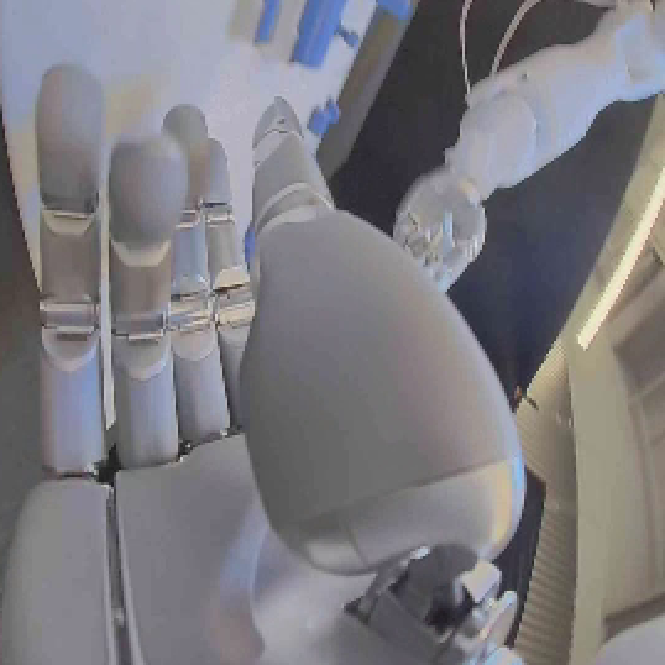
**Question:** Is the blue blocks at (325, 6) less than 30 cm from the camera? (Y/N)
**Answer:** Y

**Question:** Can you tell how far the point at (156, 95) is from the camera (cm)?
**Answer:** ~10.9 cm

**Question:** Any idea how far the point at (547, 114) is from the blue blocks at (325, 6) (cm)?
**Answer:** ~35.0 cm

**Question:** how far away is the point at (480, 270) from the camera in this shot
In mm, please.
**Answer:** ~1151 mm

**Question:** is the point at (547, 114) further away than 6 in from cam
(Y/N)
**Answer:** Y

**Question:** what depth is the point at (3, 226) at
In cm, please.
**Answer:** ~7.6 cm

